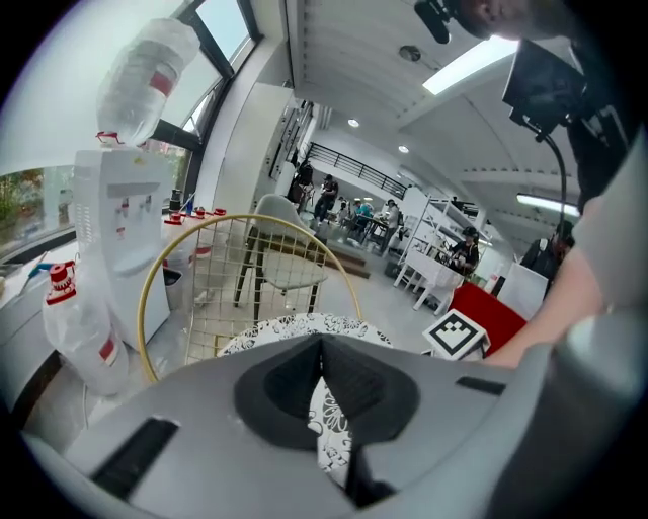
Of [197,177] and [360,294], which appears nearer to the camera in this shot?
[197,177]

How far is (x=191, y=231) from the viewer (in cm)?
28.2

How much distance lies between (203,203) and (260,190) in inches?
24.68

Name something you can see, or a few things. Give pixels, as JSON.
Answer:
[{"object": "cushion", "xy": [303, 327]}]

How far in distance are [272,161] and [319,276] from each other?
1405 millimetres

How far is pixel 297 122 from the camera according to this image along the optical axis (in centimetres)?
160.7

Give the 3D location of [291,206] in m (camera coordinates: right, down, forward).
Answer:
(-0.230, -0.383, 1.025)

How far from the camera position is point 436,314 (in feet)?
7.05

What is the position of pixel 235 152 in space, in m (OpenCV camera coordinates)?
(-0.848, -1.039, 1.162)

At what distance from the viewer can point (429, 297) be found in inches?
99.09

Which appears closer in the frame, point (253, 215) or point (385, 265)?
point (253, 215)

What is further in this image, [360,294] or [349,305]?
[360,294]

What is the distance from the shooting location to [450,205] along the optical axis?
226.4 centimetres

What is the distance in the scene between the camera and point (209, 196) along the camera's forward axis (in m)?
1.27

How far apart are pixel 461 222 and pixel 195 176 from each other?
15.475 feet

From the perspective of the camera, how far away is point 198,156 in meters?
1.09

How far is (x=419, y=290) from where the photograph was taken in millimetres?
3037

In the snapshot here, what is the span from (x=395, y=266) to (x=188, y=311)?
3.52 metres
